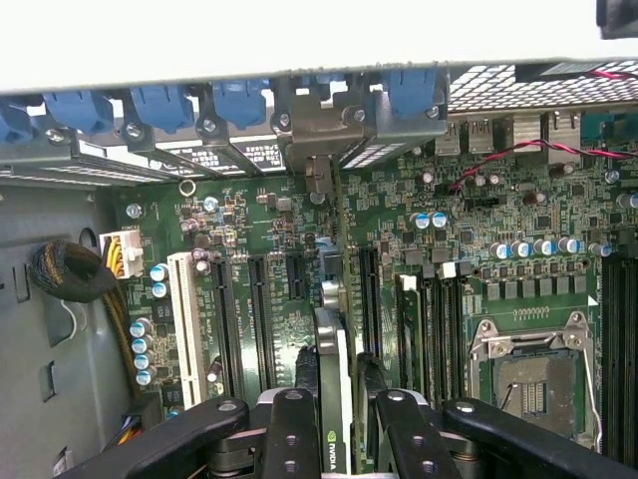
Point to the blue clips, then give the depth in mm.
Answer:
(239, 101), 94 mm

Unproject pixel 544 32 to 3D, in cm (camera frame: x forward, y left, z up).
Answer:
(6.9, -4.0, 3.7)

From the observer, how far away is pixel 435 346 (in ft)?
0.749

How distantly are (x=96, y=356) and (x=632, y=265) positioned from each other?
11.90 inches

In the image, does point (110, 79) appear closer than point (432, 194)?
Yes

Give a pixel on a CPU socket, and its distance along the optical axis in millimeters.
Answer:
(527, 373), 232 millimeters

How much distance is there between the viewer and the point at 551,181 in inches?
8.81

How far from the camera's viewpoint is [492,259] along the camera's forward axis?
0.742ft

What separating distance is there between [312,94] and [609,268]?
8.70 inches

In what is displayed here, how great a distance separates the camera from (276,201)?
21.8 cm

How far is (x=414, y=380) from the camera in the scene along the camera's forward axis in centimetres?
22.8

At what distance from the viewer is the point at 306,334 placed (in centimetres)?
22.5

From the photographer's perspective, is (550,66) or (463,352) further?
(463,352)

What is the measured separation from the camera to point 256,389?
22.6 centimetres

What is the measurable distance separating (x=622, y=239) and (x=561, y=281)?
43 millimetres

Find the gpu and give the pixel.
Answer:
(334, 369)

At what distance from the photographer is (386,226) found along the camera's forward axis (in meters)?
0.221

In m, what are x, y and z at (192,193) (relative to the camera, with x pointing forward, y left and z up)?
(0.215, 0.069, 0.028)

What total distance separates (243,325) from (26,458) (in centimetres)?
10.8

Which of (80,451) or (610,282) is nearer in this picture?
(80,451)
